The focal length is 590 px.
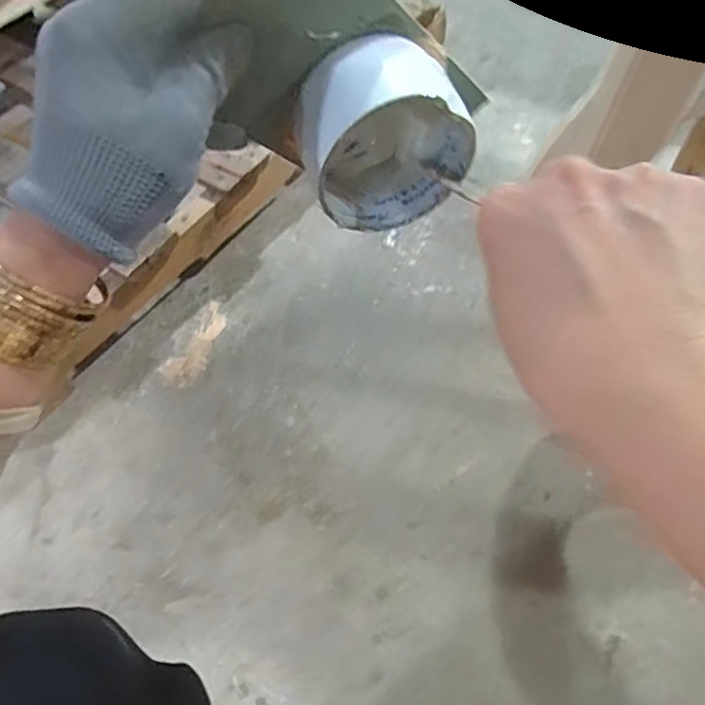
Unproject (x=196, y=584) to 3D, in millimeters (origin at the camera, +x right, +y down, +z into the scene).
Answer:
(-168, 249, 632)

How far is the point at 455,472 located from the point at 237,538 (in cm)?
26.0

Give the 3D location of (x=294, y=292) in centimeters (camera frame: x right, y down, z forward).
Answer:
(-8.5, -8.7, 85.9)

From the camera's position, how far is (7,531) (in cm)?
67.3

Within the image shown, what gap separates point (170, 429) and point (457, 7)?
3.745 feet

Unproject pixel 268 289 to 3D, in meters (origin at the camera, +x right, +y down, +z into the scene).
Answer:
(-0.123, -0.092, 0.864)

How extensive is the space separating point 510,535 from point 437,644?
0.13 meters

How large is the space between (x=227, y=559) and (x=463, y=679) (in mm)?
270

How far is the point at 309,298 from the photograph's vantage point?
854 mm

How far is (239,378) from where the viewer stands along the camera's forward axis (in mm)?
775

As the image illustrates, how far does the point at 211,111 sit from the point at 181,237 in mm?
598

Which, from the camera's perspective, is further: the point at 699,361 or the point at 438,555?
the point at 438,555

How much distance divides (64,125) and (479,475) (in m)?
0.58

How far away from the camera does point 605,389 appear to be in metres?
0.16

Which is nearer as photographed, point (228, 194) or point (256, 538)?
point (256, 538)

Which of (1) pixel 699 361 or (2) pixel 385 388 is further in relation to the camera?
(2) pixel 385 388

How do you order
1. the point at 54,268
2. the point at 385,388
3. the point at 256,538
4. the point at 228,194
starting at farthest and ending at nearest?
the point at 228,194
the point at 385,388
the point at 256,538
the point at 54,268

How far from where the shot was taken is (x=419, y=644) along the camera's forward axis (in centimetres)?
58.6

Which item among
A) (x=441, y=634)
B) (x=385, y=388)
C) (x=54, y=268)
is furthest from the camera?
(x=385, y=388)

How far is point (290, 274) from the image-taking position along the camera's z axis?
2.888 feet

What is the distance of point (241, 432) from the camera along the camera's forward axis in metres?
0.73

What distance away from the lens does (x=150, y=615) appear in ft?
2.03

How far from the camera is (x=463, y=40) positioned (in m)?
1.25
